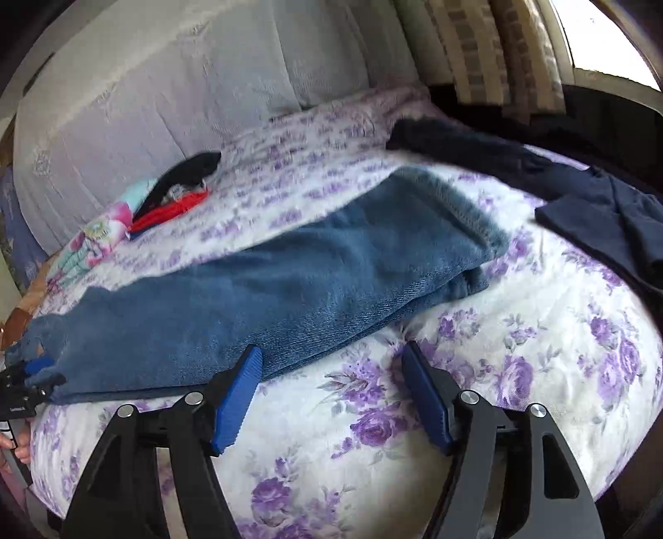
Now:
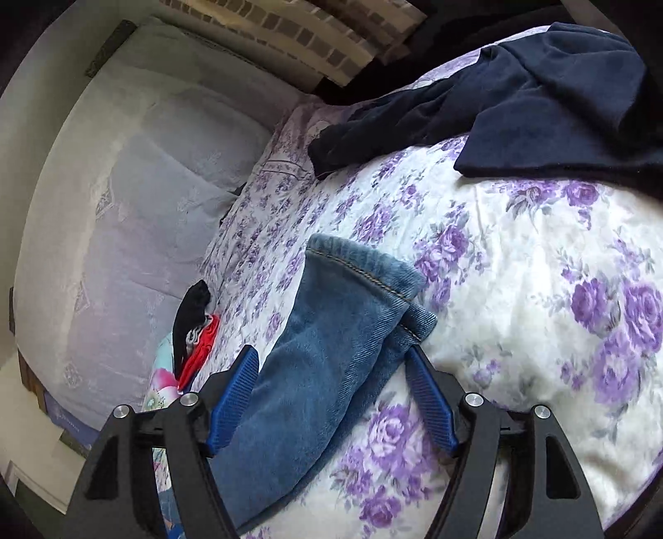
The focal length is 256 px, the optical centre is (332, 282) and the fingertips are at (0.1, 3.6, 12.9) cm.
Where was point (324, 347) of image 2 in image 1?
[371, 254]
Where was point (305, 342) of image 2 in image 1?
[345, 239]
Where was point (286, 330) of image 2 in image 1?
[321, 221]
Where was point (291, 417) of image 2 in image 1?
[303, 295]
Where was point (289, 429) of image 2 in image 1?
[293, 305]
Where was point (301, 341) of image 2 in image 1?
[340, 236]
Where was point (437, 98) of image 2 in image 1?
[538, 166]
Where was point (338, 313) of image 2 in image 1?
[409, 234]
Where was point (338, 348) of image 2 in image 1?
[396, 261]
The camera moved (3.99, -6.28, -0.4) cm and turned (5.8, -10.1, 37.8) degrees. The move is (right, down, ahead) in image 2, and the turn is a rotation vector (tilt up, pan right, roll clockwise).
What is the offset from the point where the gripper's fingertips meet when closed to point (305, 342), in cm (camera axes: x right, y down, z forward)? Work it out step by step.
In image 1: (345, 239)
Lens distortion: small
With the camera's turn undone = (345, 239) rotated by (-5.8, 10.1, -37.8) degrees = (366, 250)
Disparity in y = 250 − 342 = -92 px
Pixels from centre = 250 − 282 = -32 px
Depth = (focal length × move down − pixels from centre × move ahead) / disparity = (256 × (-6.28) − (-32) × (-0.4)) / (-92) = (-1607.68 − 12.8) / (-92) = -1620.48 / (-92) = 17.6 cm
Right of the camera = (x − centre x) × depth / focal length = (305 − 332) × 17.6 / 256 = -1.9 cm
Down from the camera = (y − centre y) × depth / focal length = (342 − 282) × 17.6 / 256 = 4.1 cm
From the fingertips = (right, down, depth) − fingertips = (-1.9, 4.1, 17.6) − (0.1, 3.6, 12.9) = (-2.0, 0.5, 4.7) cm
Between the fingers? no
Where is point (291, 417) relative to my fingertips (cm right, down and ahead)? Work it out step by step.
In image 1: (303, 295)
Lens distortion: too large to triangulate
Estimated depth ≈ 14.1 cm
Right of the camera ≈ -2.5 cm
Down from the camera ≈ 8.3 cm
From the fingertips = (right, down, depth) − fingertips = (-2.5, 8.3, 14.1) − (0.1, 3.6, 12.9) = (-2.6, 4.7, 1.2) cm
Between the fingers? no
